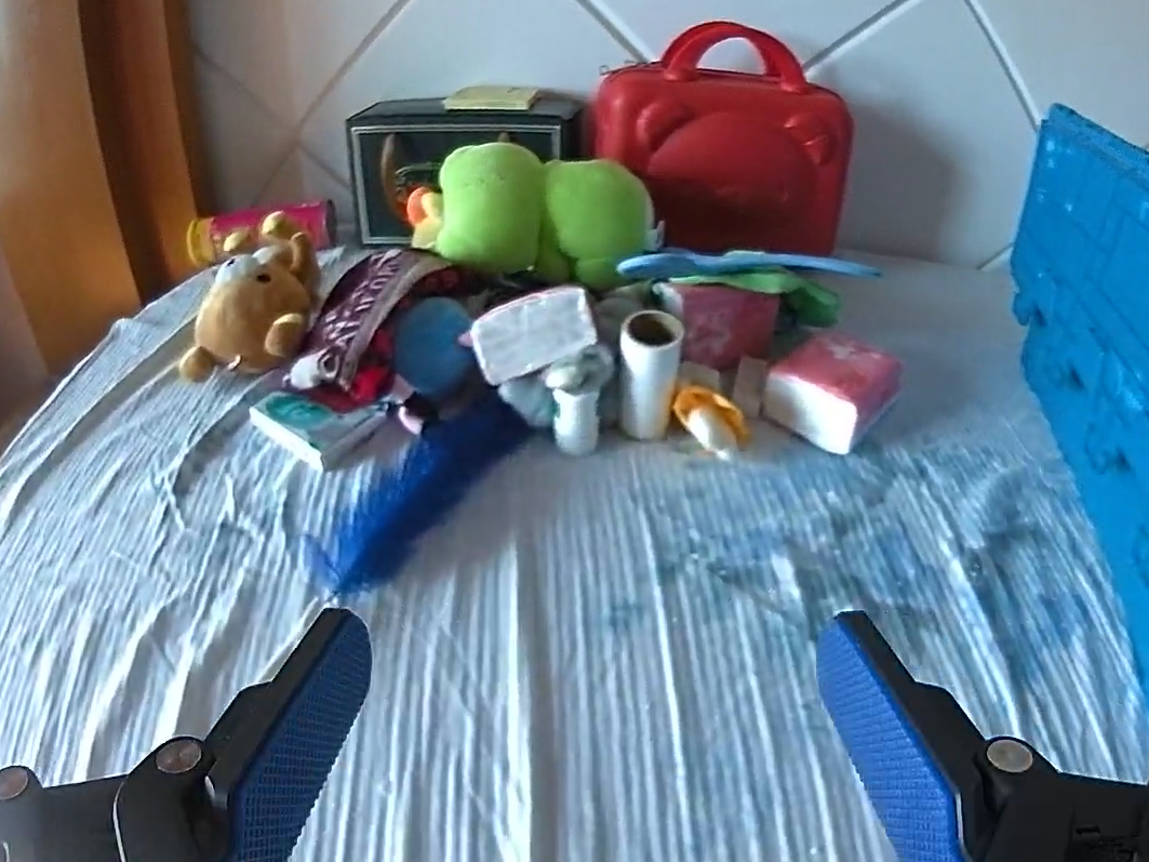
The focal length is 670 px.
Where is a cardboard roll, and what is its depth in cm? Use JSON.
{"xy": [648, 373], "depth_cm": 49.6}
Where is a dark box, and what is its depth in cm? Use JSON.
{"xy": [415, 162], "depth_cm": 73.5}
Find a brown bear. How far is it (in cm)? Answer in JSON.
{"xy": [258, 314], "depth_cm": 55.1}
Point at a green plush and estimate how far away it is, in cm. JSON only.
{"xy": [534, 211], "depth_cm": 58.0}
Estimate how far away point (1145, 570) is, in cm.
33.4
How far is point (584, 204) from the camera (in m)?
0.582
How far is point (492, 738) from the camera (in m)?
0.343
